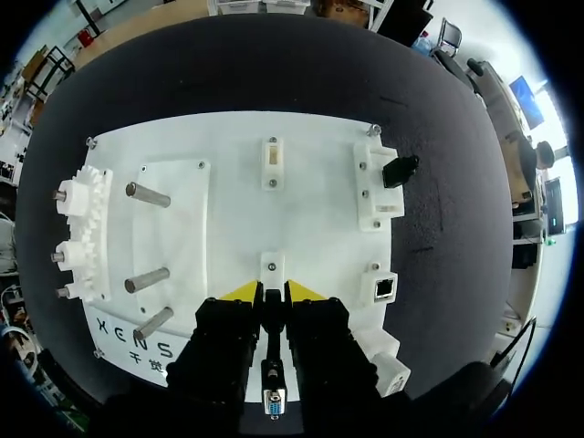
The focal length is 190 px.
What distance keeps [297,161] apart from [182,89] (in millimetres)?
138

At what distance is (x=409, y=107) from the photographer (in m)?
0.164

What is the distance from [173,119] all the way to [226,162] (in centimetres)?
6.8

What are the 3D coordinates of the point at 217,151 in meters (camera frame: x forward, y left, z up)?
(0.131, 0.047, 0.046)

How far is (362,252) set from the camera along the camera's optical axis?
13.2cm

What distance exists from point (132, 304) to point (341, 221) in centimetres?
18.1

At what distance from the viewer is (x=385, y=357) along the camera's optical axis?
0.091 metres

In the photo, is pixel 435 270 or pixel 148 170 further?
pixel 435 270

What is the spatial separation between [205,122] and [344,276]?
0.158 meters

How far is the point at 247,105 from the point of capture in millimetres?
146

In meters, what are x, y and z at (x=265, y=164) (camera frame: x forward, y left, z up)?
(0.119, 0.010, 0.031)

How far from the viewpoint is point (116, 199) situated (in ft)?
0.392

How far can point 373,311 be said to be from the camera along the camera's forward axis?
0.129 meters

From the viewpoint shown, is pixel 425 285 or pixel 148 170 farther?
pixel 425 285

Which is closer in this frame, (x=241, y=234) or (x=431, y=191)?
(x=241, y=234)

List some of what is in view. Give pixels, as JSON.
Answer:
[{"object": "multi-pin plug", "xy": [272, 401]}]

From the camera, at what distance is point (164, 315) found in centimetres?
9.9

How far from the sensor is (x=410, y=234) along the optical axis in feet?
0.482
